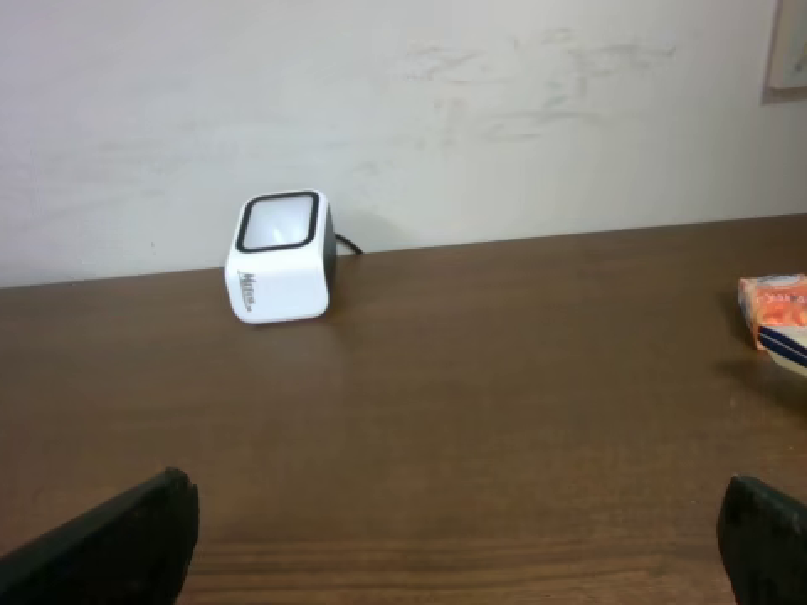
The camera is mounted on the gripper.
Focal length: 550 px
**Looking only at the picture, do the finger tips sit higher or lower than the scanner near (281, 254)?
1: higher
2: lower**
2

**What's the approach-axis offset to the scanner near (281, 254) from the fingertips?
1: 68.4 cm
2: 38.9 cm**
2

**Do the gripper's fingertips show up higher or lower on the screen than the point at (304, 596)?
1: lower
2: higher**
2

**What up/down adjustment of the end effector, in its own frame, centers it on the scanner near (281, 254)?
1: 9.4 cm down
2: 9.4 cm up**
1

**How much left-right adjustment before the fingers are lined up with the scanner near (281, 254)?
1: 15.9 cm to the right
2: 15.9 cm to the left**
2

